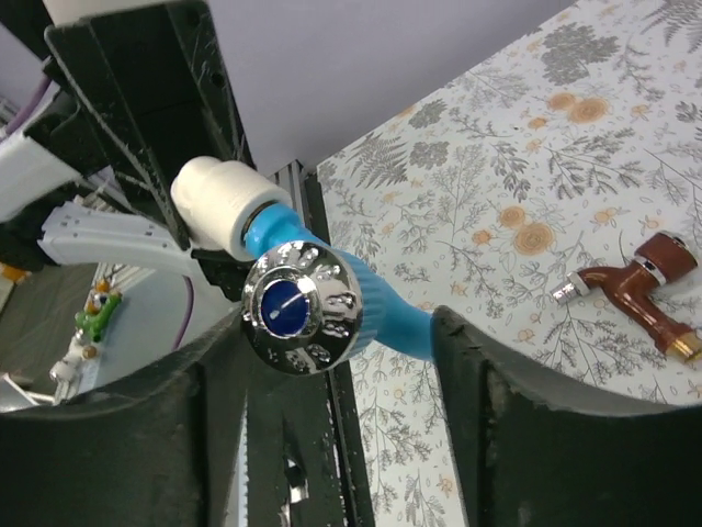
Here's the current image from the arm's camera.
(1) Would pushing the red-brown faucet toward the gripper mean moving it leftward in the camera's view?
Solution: Yes
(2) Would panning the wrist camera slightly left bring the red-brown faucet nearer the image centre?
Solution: No
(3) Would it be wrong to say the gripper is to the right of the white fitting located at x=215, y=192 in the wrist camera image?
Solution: No
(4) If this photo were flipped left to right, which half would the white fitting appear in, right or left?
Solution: Right
